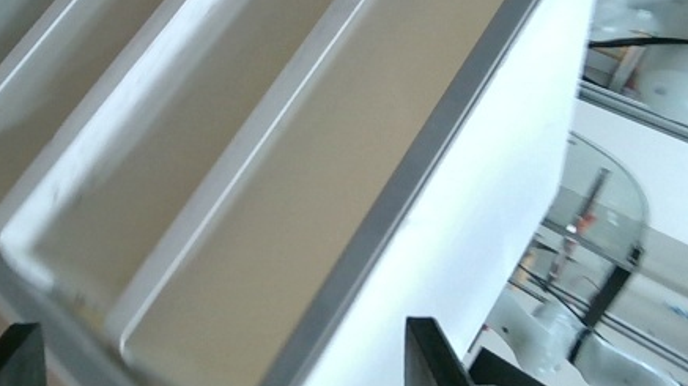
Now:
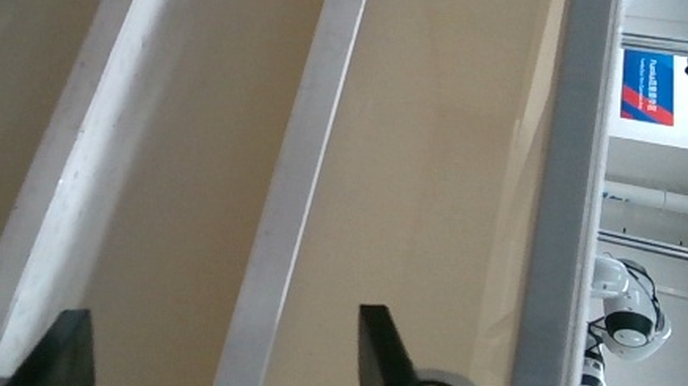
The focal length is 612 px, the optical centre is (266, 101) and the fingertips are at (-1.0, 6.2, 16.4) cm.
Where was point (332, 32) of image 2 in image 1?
[326, 30]
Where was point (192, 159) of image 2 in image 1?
[226, 98]
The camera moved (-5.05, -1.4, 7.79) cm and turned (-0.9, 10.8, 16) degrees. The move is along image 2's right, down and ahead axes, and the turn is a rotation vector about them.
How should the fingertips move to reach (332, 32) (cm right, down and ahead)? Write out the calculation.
Same point in image 1: (326, 30)
Lens distortion: small
Corrected for the turn = (326, 30) rotated by (0.9, -10.8, -16) degrees = (188, 22)
Disparity in x = 188 - 332 = -144 px
Pixels from centre = 188 - 266 = -78 px
Depth = (focal length · move right - pixels from centre · move ahead) / disparity = (612 · (-5.05) - (-78) · 7.79) / (-144) = (-3090.6 - (-607.62)) / (-144) = -2482.98 / (-144) = 17.2 cm
Right of the camera = (x - centre x) · depth / focal length = (332 - 266) · 17.2 / 612 = 1.9 cm
Down from the camera = (y - centre y) · depth / focal length = (32 - 101) · 17.2 / 612 = -1.9 cm
Offset = (right, down, depth) - fingertips = (1.9, -1.9, 17.2) - (-1.0, 6.2, 16.4) = (2.9, -8.1, 0.8) cm
If I closed now, would that point be between the fingertips? no
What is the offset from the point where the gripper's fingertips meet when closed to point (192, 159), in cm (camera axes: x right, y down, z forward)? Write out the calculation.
Same point in image 1: (226, 98)
Lens distortion: small
Corrected for the turn = (226, 98) rotated by (0.9, -10.8, -16) degrees = (108, 116)
Disparity in x = 108 - 192 = -84 px
Pixels from centre = 108 - 266 = -158 px
Depth = (focal length · move right - pixels from centre · move ahead) / disparity = (612 · (-5.05) - (-158) · 7.79) / (-84) = (-3090.6 - (-1230.82)) / (-84) = -1859.78 / (-84) = 22.1 cm
Right of the camera = (x - centre x) · depth / focal length = (192 - 266) · 22.1 / 612 = -2.7 cm
Down from the camera = (y - centre y) · depth / focal length = (159 - 101) · 22.1 / 612 = 2.1 cm
Offset = (right, down, depth) - fingertips = (-2.7, 2.1, 22.1) - (-1.0, 6.2, 16.4) = (-1.7, -4.1, 5.7) cm
If I closed now, would that point be between the fingertips? no
